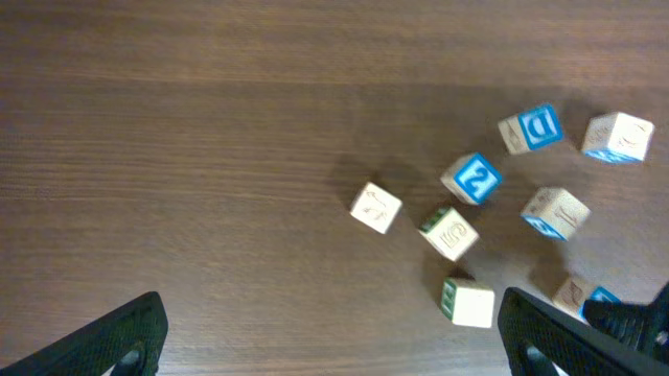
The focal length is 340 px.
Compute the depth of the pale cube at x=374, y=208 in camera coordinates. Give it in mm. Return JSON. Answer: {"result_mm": 268}
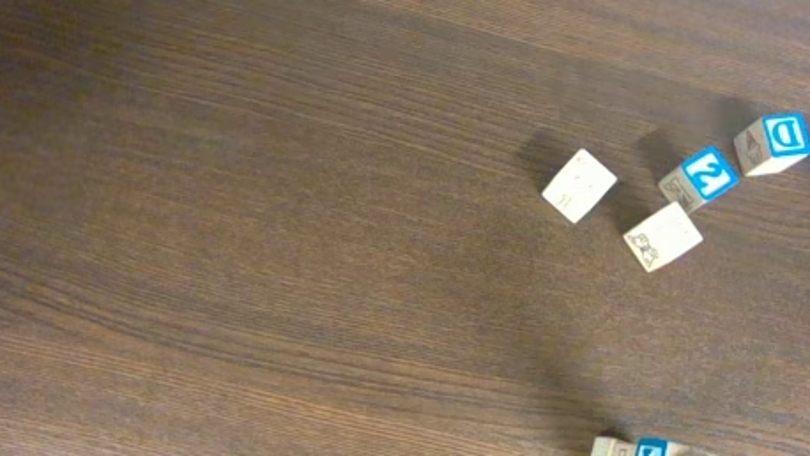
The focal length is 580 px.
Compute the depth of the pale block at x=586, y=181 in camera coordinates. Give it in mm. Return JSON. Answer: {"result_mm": 365}
